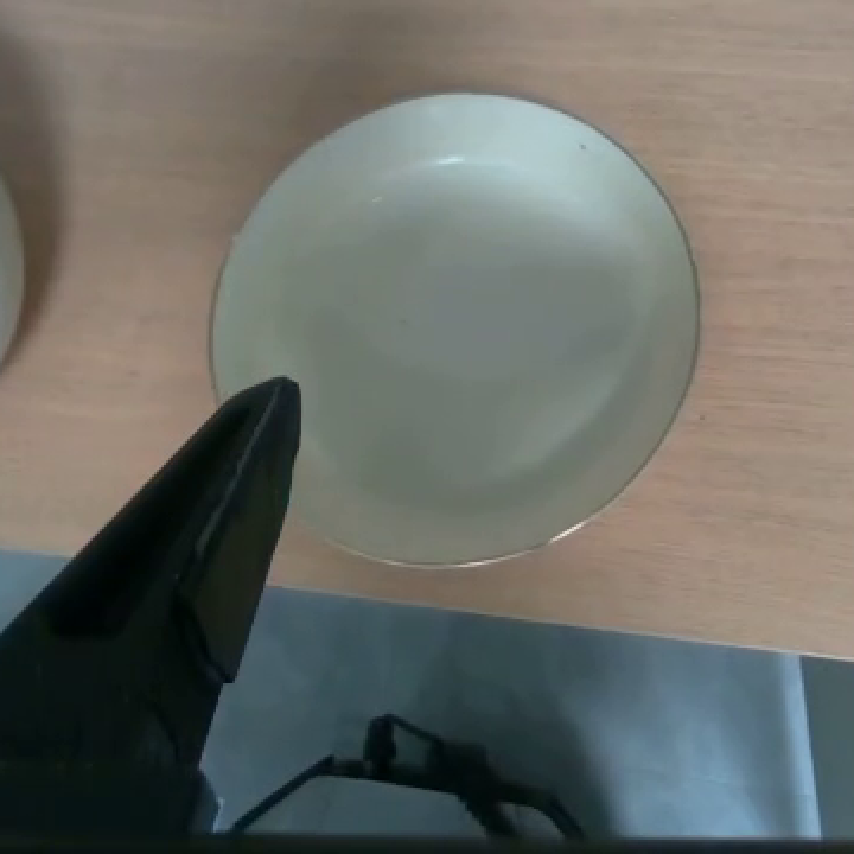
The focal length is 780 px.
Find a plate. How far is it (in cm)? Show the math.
Location: (461, 271)
Edges: (337, 130), (584, 521)
Apparent size = sqrt((584 - 337)**2 + (521 - 130)**2) = 462 px
True size ~ 15.3 cm
Depth = focal length * true size / apparent size = 780 * 15.3 / 462 = 25.8 cm
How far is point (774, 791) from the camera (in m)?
0.90
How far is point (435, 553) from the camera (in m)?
0.23
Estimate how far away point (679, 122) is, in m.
0.27
